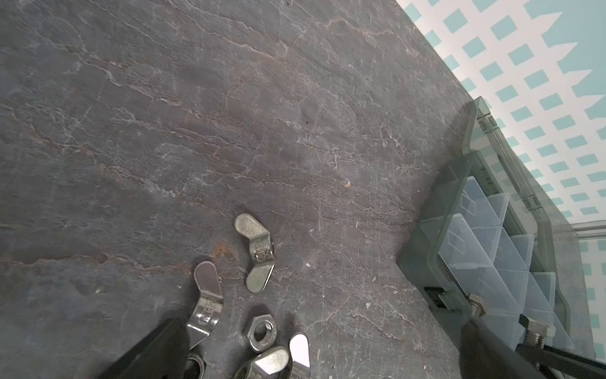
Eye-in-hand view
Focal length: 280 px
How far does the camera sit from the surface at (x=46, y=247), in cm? 16.2 centimetres
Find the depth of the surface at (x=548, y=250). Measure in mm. 501 millimetres
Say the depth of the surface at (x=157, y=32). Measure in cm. 21.8 centimetres
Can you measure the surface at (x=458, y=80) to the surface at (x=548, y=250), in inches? 13.7 inches
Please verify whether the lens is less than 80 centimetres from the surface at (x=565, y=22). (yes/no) yes
